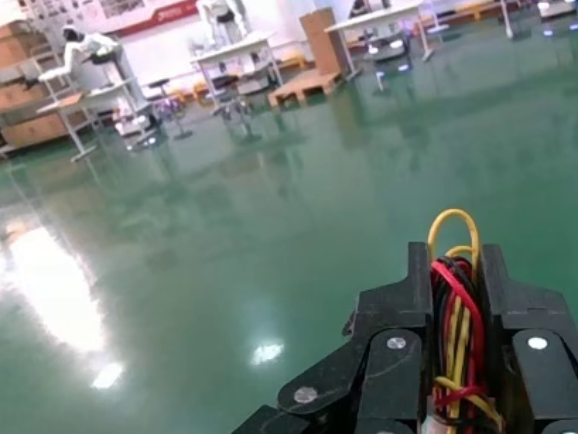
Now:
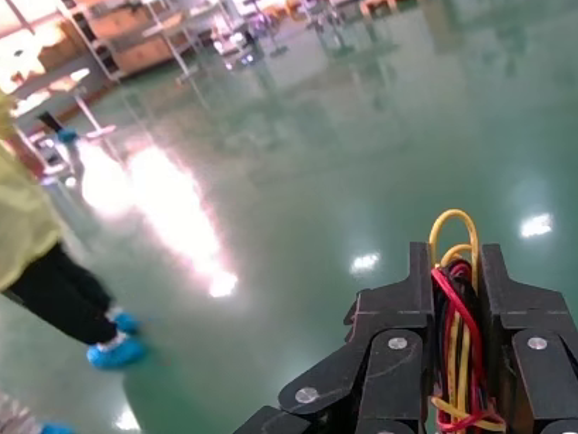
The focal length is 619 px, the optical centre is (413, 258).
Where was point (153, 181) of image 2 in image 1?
[37, 265]
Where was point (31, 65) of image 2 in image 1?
out of view
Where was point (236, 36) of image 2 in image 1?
[139, 118]
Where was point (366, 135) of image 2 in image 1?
[271, 224]
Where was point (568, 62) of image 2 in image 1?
[469, 162]
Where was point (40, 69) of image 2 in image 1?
out of view
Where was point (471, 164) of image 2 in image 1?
[375, 258]
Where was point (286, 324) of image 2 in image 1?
[176, 427]
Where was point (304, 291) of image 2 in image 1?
[198, 390]
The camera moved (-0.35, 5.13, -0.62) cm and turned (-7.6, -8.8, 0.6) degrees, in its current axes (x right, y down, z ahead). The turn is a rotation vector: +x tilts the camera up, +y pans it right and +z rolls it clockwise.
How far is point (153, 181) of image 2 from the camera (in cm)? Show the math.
In image 1: (37, 265)
Lens distortion: small
Corrected for the turn = (37, 265) rotated by (7.6, 8.8, -0.6) degrees = (155, 188)
Shift in y = 188 − 181 = 7 px, too small to triangulate
Estimated depth ≈ 415.3 cm
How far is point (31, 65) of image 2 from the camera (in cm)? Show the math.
In image 1: out of view, so can't triangulate
Estimated depth ≈ 607.1 cm
